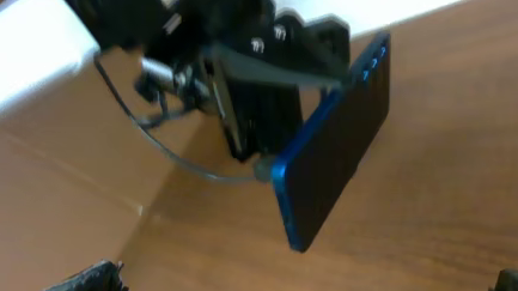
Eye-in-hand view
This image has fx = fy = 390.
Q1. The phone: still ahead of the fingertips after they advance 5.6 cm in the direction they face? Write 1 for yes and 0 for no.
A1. 1

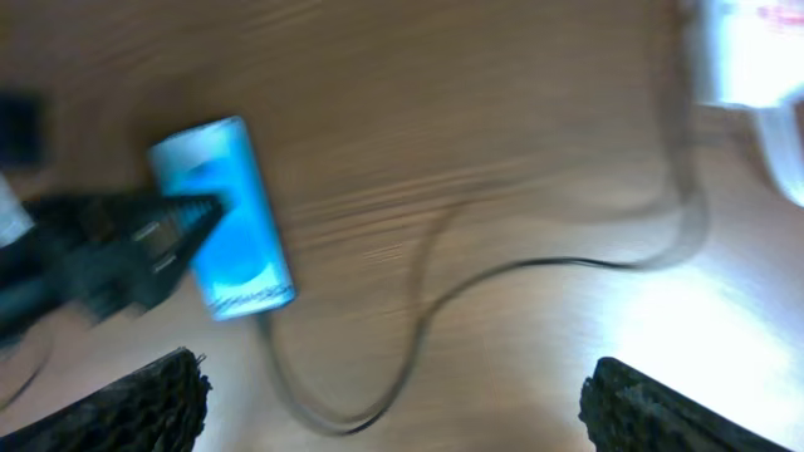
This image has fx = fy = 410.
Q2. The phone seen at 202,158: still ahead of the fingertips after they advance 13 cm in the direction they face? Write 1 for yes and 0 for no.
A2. 1

